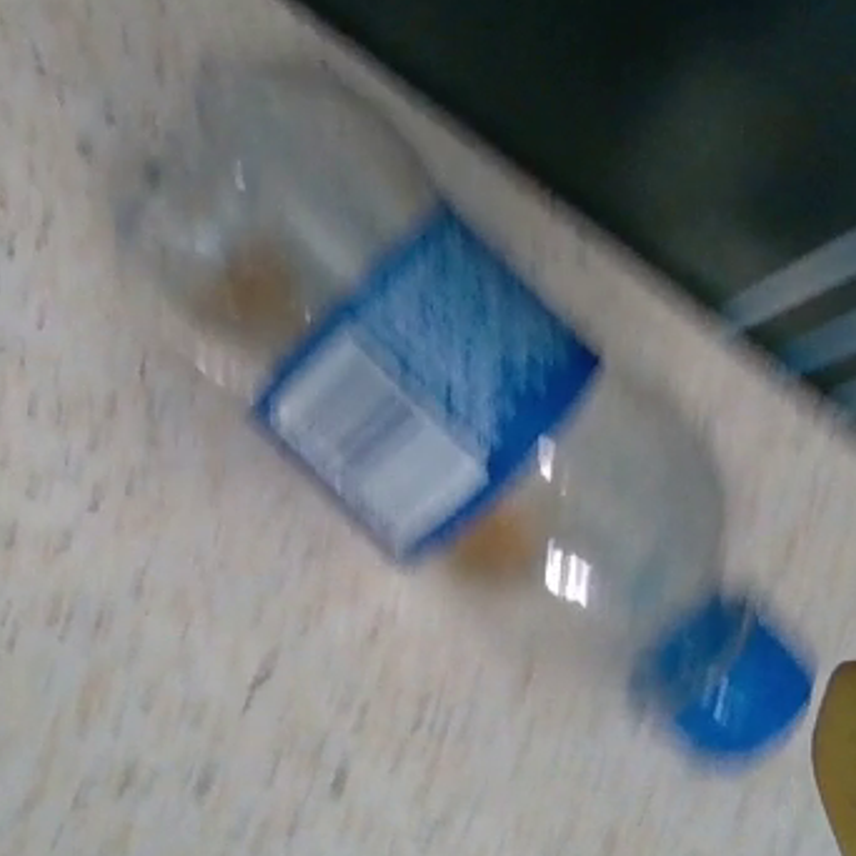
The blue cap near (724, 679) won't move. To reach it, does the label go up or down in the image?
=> down
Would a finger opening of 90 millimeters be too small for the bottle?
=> no
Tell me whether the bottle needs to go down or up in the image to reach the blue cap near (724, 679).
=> down
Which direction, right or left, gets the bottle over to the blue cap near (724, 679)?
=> right
